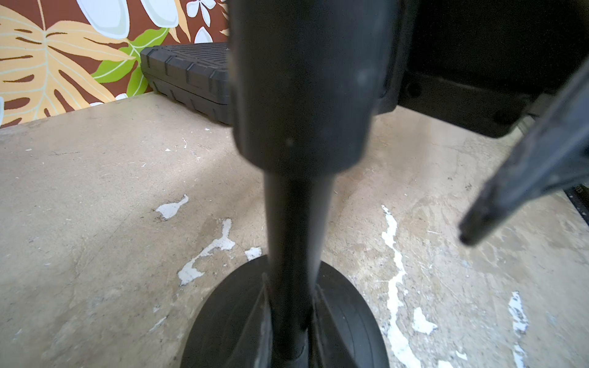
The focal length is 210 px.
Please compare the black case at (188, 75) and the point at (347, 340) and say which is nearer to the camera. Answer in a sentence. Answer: Between the point at (347, 340) and the black case at (188, 75), the nearer to the camera turns out to be the point at (347, 340).
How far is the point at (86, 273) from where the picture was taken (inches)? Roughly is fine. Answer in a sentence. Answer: The distance from the camera to the point at (86, 273) is 6in.
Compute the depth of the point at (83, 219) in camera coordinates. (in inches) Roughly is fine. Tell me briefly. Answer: The point at (83, 219) sits 7in from the camera.
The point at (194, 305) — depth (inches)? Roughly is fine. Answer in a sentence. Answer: Relative to the camera, the point at (194, 305) sits at a depth of 5in.
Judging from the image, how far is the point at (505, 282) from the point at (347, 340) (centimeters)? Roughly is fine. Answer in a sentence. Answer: The distance separating the point at (505, 282) and the point at (347, 340) is roughly 15cm.
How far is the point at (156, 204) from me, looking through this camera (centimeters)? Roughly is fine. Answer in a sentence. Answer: From the viewpoint of this photo, the point at (156, 204) is 20cm away.
